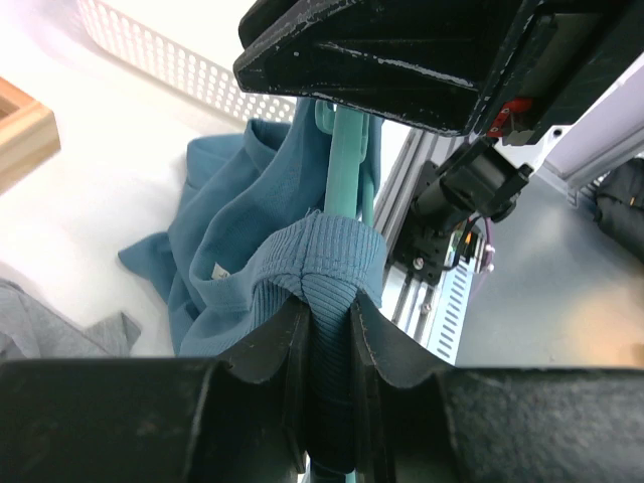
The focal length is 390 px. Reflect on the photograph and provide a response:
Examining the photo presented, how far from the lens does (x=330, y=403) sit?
0.354ft

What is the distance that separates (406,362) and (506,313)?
0.493 metres

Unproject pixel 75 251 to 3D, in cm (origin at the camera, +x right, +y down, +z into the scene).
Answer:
(-21.5, 0.8, 33.3)

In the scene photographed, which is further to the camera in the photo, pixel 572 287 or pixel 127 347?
pixel 572 287

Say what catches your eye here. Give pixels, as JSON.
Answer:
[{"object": "light teal hanger", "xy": [347, 152]}]

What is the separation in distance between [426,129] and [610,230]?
28.40 inches

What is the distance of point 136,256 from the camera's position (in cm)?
33.5

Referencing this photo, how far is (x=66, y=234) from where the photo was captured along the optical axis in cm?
33.6

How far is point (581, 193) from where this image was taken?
73.5 cm

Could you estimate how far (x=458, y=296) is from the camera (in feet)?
1.608

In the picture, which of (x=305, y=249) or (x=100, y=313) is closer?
(x=305, y=249)

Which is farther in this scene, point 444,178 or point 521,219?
point 521,219

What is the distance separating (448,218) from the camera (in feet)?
1.575

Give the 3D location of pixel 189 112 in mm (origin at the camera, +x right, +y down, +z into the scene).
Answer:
(-158, -149, 450)

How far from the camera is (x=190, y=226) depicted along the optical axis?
31.1 centimetres

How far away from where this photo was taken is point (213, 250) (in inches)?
8.04

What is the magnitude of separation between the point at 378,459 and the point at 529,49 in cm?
9.3

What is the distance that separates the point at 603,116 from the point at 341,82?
0.701 m
